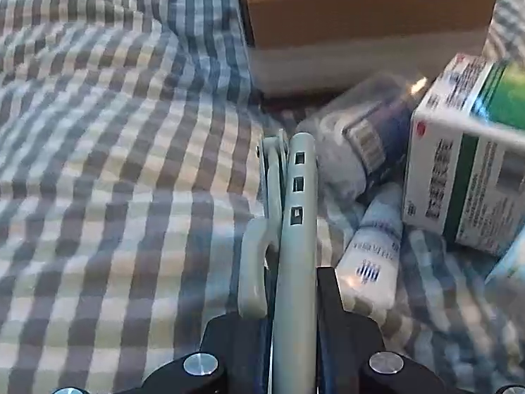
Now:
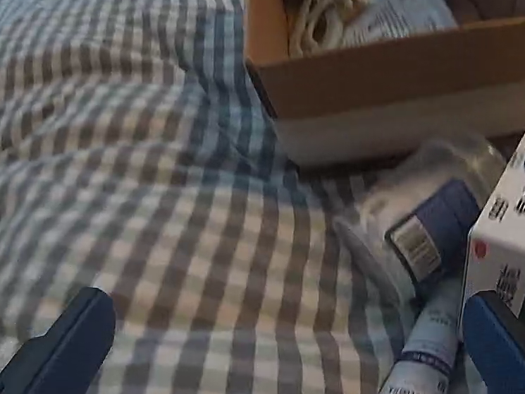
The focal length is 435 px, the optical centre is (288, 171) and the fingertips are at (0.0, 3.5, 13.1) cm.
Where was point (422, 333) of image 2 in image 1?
[375, 212]
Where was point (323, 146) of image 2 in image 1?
[288, 75]
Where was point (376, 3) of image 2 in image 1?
out of view
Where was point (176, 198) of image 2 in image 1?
[168, 105]
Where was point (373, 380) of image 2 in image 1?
[340, 240]
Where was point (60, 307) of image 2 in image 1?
[82, 167]
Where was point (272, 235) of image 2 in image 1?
[247, 139]
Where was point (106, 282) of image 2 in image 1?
[120, 152]
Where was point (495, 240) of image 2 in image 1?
[432, 120]
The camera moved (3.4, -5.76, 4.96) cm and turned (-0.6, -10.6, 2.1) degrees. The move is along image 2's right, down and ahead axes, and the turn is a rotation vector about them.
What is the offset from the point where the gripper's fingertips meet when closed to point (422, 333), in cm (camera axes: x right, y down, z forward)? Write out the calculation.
In image 1: (375, 212)
Lens distortion: too large to triangulate
Estimated depth ≈ 19.0 cm
Right of the camera ≈ 6.4 cm
Down from the camera ≈ 7.7 cm
From the fingertips = (right, down, depth) − fingertips = (6.4, 7.7, 19.0) − (0.0, 3.5, 13.1) = (6.4, 4.2, 5.9) cm
Would the fingertips close on that exact spot? no
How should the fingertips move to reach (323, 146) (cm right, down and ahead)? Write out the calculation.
In image 1: (288, 75)
Lens distortion: small
With the camera's turn undone = (288, 75) rotated by (0.6, 10.6, -2.1) degrees = (366, 67)
Shift in y = 67 − 146 = -79 px
Pixels from centre = 67 − 171 = -104 px
Depth = (focal length × move down − pixels from centre × move ahead) ÷ shift = (435 × (-5.76) − (-104) × 4.96) ÷ (-79) = (-2505.6 − (-515.84)) ÷ (-79) = -1989.76 ÷ (-79) = 25.2 cm
Right of the camera = (x − centre x) × depth ÷ focal length = (323 − 288) × 25.2 ÷ 435 = 2.0 cm
Down from the camera = (y − centre y) × depth ÷ focal length = (146 − 171) × 25.2 ÷ 435 = -1.4 cm
From the fingertips = (right, down, depth) − fingertips = (2.0, -1.4, 25.2) − (0.0, 3.5, 13.1) = (2.0, -4.9, 12.1) cm
Would the fingertips close on that exact spot? no
